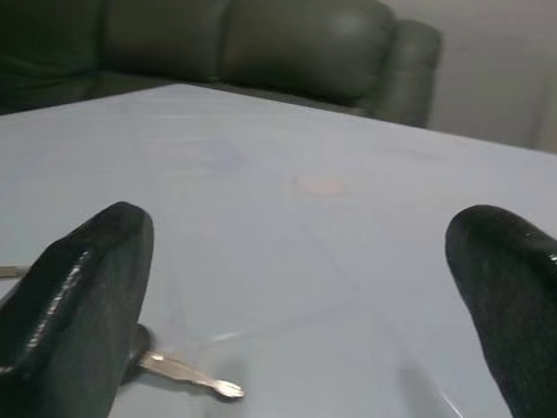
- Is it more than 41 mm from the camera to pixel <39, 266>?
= Yes
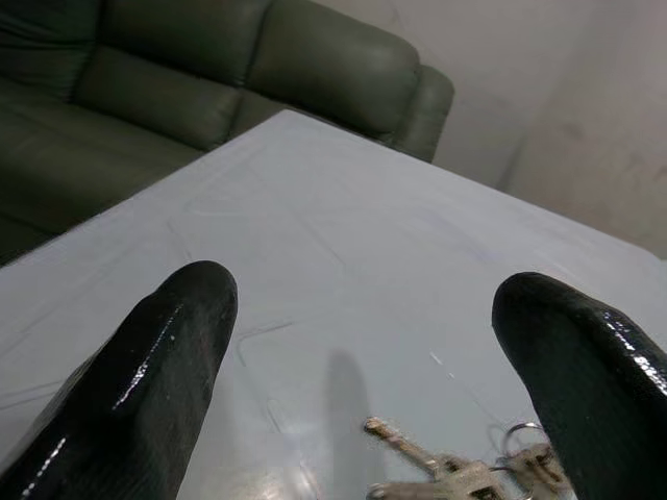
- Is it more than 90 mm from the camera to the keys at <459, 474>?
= Yes
